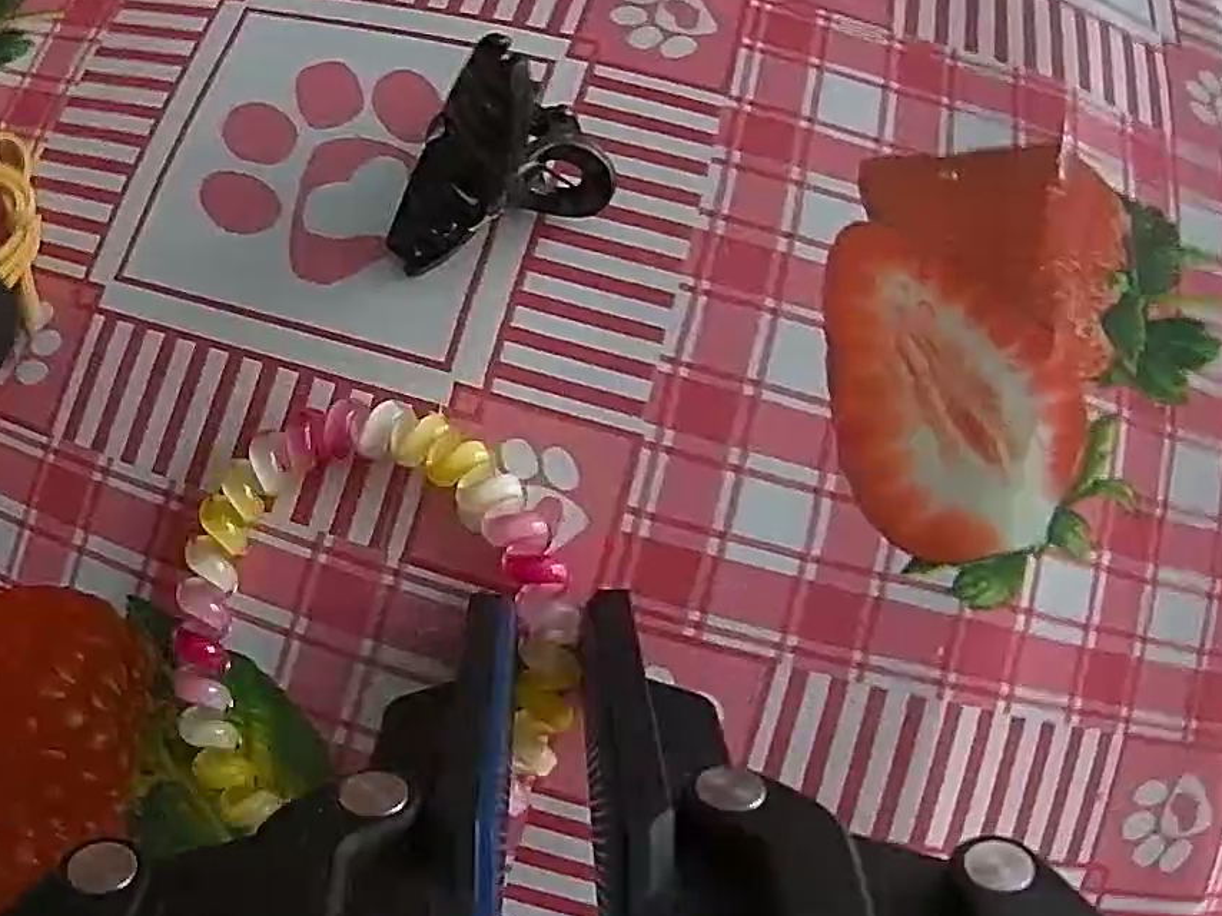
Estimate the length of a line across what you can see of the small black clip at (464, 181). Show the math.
Physical size ≈ 3.6 cm
Opposite edges: (385, 242), (563, 108)
Size in pixels = √((563 − 385)² + (242 − 108)²) = 223 px
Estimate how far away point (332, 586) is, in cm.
13.1
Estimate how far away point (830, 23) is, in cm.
15.4
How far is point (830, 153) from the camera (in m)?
0.146
